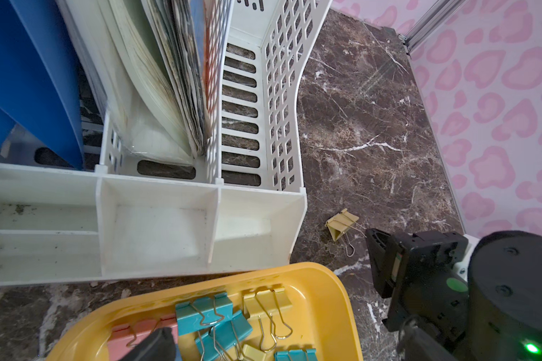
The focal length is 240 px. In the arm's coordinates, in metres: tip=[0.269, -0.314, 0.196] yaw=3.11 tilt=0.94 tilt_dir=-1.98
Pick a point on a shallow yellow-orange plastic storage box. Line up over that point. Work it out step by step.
Shallow yellow-orange plastic storage box: at (346, 310)
Going straight down, the gripper lands at: (209, 321)
Error right in the image ≈ 0.129 m
Error up in the image ≈ 0.009 m
Image right, in the arm's axes = (cos(yaw), sin(yaw)) = (cos(3.11), sin(3.11)) = (-1.000, 0.032)
Image up, in the arm's axes = (-sin(yaw), cos(yaw)) = (-0.032, -1.000)
Move = error right · image right + error up · image up = 0.129 · (-1.000, 0.032) + 0.009 · (-0.032, -1.000) = (-0.129, -0.005) m
New position = tip + move = (0.269, -0.314) + (-0.129, -0.005) = (0.140, -0.319) m
Length of the move = √((-0.129)² + (-0.005)²) = 0.129 m
Already lined up (within 0.02 m)? 0.129 ≥ 0.02, so no
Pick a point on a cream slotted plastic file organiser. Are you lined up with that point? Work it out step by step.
Cream slotted plastic file organiser: at (160, 228)
Going straight down, the gripper lands at: (209, 321)
Error right in the image ≈ -0.055 m
Error up in the image ≈ 0.076 m
Image right, in the arm's axes = (cos(yaw), sin(yaw)) = (cos(3.11), sin(3.11)) = (-1.000, 0.032)
Image up, in the arm's axes = (-sin(yaw), cos(yaw)) = (-0.032, -1.000)
Move = error right · image right + error up · image up = -0.055 · (-1.000, 0.032) + 0.076 · (-0.032, -1.000) = (0.053, -0.078) m
New position = tip + move = (0.269, -0.314) + (0.053, -0.078) = (0.322, -0.392) m
Length of the move = √(0.053² + (-0.078)²) = 0.094 m
Lined up (within 0.02 m)? 0.094 ≥ 0.02, so no
